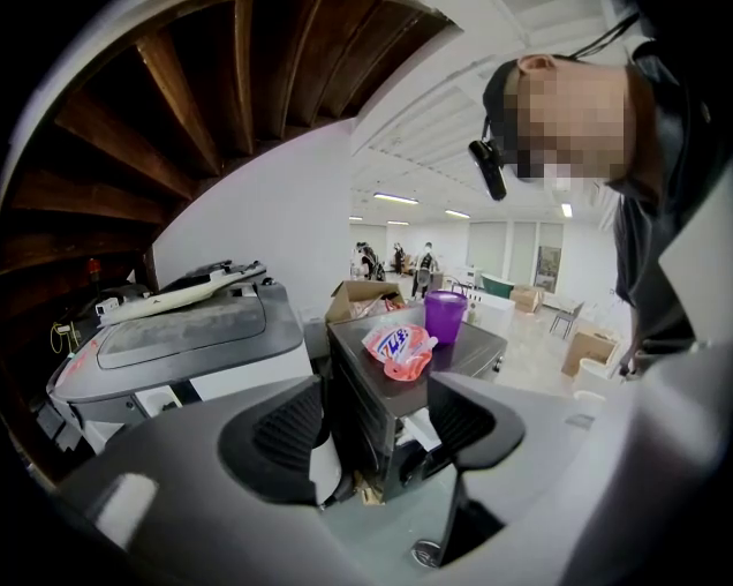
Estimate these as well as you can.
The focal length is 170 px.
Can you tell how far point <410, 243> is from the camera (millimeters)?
About 6519 millimeters.
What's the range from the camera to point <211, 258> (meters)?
About 1.065 meters.
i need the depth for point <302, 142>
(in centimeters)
About 115.4 centimeters.
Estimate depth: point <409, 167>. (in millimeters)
About 2559 millimeters.
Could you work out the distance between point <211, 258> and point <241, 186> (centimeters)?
About 60.0 centimeters.
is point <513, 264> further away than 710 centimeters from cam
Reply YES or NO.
NO.
